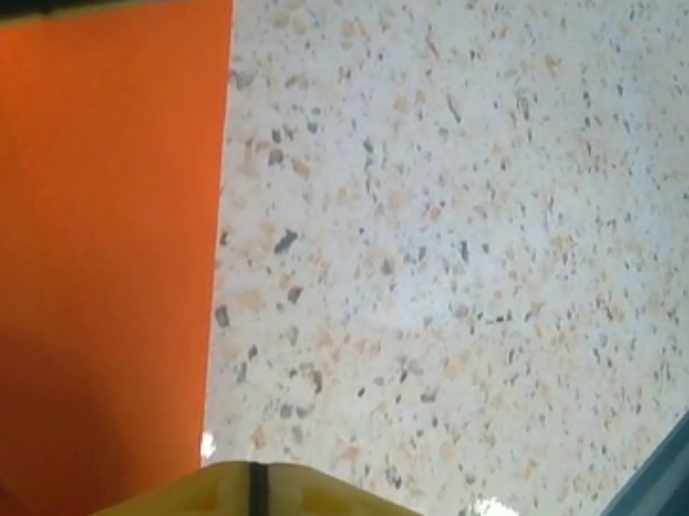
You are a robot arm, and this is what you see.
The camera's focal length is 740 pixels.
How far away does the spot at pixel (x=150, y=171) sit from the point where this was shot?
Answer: Roughly 4 in from the viewpoint.
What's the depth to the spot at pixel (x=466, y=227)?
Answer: I'd say 6 in.
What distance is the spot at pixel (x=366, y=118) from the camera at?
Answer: About 6 in from the camera.
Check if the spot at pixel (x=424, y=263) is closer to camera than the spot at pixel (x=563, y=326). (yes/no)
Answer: yes
